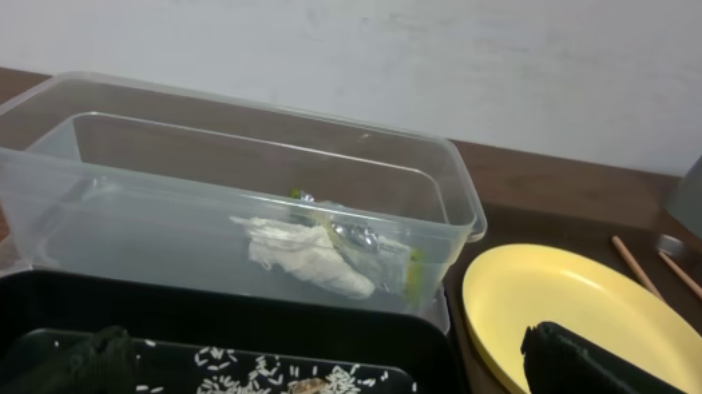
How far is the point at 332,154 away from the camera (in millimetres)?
368

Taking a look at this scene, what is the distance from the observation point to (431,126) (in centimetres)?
61.7

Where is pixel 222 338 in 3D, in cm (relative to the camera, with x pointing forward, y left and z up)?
(26.5, 8.0, -8.8)

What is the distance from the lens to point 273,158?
1.219ft

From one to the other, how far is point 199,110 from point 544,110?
1.539ft

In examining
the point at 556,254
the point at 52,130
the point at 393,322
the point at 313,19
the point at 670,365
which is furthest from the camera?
the point at 313,19

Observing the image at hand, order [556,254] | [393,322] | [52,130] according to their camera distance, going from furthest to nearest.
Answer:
[556,254] → [52,130] → [393,322]

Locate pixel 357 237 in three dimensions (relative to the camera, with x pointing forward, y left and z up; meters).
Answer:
(0.262, -0.004, -0.024)

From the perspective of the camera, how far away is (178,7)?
522 mm

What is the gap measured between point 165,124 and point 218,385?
0.22 meters

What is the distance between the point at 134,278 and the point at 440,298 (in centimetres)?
22.0

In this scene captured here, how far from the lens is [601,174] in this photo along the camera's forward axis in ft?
2.04

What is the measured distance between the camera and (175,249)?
272 mm

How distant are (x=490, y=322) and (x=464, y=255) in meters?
0.08

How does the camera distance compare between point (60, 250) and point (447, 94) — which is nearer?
point (60, 250)

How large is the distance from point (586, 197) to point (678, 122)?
0.662ft

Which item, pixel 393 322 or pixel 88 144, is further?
pixel 88 144

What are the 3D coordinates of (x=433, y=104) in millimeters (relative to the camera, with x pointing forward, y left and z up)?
(599, -112, 126)

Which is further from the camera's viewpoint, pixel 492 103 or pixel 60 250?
pixel 492 103

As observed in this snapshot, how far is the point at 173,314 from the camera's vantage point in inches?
10.06

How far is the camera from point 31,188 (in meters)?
0.24

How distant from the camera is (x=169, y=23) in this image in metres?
0.53

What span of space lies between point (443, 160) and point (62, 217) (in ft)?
0.88
